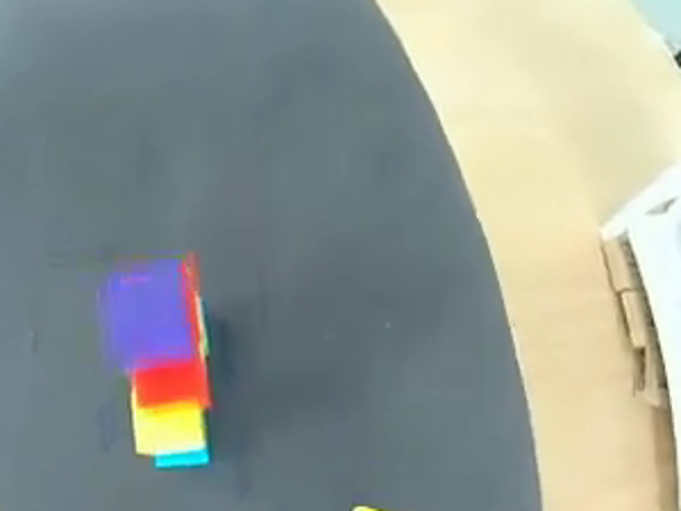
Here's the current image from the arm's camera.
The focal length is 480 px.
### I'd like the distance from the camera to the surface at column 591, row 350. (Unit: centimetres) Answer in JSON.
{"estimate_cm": 124.9}

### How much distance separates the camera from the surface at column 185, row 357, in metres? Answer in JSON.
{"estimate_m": 0.178}

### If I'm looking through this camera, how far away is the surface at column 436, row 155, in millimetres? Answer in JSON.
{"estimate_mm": 418}

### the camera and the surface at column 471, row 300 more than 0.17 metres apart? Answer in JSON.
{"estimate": true}

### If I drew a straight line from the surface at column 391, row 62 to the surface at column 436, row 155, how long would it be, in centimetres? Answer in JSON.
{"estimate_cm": 12.0}

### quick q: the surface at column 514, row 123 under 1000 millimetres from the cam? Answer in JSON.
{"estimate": false}

